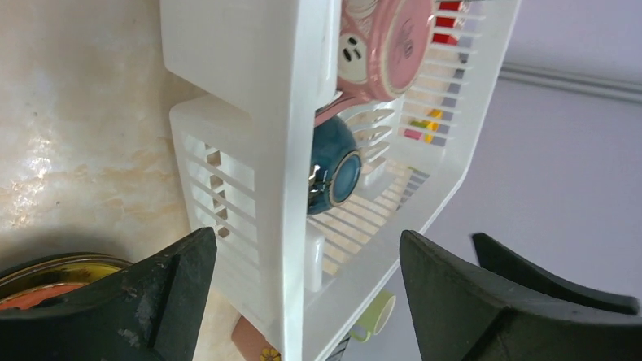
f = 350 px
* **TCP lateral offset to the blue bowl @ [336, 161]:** Right by 2.8 centimetres
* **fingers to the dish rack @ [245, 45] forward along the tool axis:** 7.3 centimetres
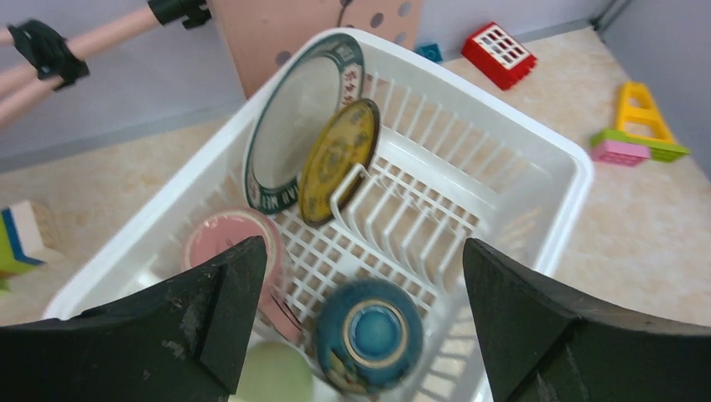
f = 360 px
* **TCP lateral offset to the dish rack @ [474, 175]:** Right by 14.4 centimetres
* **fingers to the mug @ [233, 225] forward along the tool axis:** 10.4 centimetres
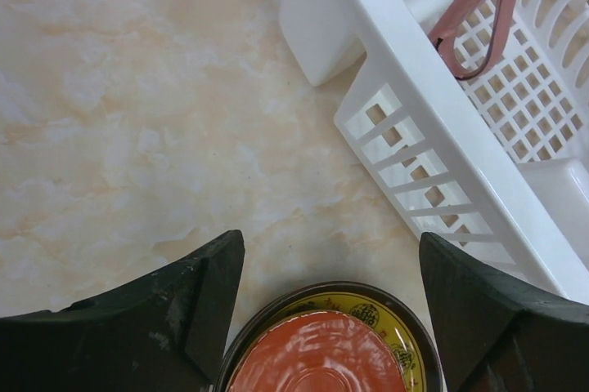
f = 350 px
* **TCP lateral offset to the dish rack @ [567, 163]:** Right by 14.0 centimetres
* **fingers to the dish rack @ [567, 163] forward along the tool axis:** 6.6 centimetres
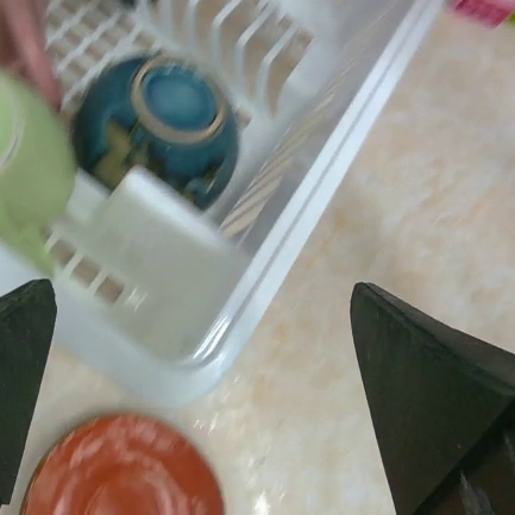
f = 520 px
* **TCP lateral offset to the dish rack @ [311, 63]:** Right by 8.7 centimetres
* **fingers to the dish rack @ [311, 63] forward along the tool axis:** 27.7 centimetres
